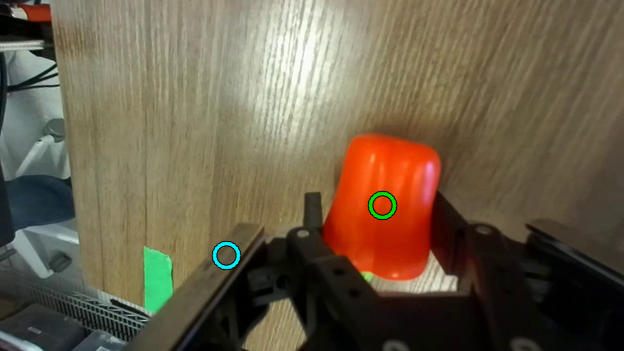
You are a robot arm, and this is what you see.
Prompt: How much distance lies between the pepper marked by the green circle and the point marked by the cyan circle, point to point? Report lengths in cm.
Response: 6.7 cm

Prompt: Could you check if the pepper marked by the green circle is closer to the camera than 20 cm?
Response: Yep

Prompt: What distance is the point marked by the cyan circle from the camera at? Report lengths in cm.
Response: 11.1 cm

